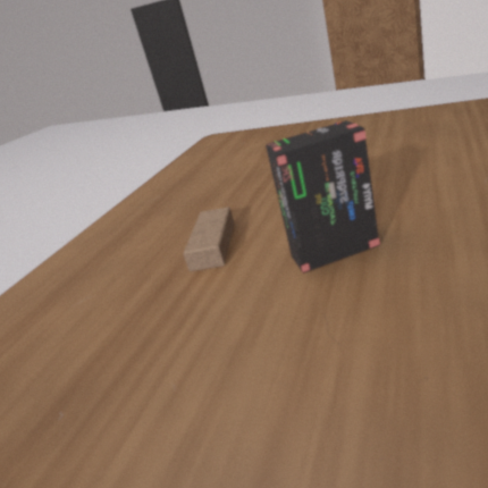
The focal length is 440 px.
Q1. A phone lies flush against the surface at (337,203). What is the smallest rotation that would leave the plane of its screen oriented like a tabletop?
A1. 90 degrees

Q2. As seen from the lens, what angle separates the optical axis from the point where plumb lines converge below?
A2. 62 degrees

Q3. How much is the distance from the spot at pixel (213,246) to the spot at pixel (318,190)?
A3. 0.068 m

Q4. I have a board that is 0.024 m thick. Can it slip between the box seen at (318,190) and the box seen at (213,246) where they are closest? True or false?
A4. True

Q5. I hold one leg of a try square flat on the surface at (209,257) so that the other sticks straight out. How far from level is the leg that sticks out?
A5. 0 degrees

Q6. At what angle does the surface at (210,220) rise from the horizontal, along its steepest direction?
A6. 0 degrees

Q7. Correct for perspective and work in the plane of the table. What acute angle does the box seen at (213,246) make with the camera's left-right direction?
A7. 85 degrees

